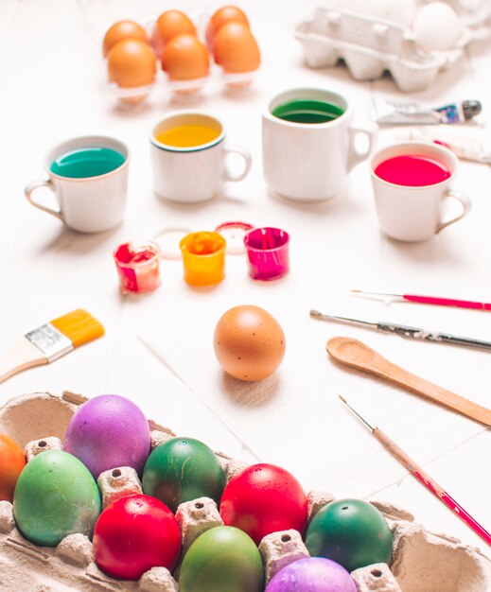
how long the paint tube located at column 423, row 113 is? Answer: In the real world, the longest dimension of the paint tube located at column 423, row 113 is about 9.5cm.
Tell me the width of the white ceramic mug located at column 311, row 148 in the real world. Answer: From the image, the width of the white ceramic mug located at column 311, row 148 is estimated at 9.1cm.
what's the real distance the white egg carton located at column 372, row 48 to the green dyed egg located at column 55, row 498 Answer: The distance of the white egg carton located at column 372, row 48 from the green dyed egg located at column 55, row 498 is about 60.9cm.
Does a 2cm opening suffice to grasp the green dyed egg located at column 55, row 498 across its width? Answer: no
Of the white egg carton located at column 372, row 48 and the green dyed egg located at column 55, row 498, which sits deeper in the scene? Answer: Between the white egg carton located at column 372, row 48 and the green dyed egg located at column 55, row 498, the more distant from the lens is the white egg carton.
